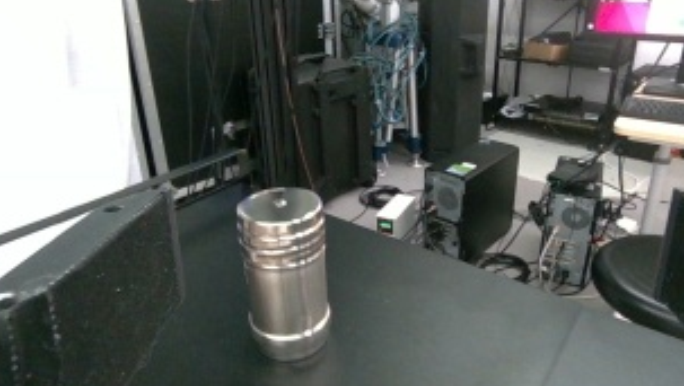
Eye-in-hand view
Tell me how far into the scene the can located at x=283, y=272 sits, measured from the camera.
Roughly 230 mm
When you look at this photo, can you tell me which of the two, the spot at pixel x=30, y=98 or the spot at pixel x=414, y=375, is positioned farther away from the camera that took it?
The spot at pixel x=30, y=98
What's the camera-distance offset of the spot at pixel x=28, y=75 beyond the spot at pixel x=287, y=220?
Roughly 1324 mm
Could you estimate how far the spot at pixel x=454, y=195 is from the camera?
Roughly 1619 mm
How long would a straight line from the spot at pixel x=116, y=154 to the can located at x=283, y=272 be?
Roughly 1752 mm
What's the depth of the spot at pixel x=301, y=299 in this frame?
Roughly 239 mm
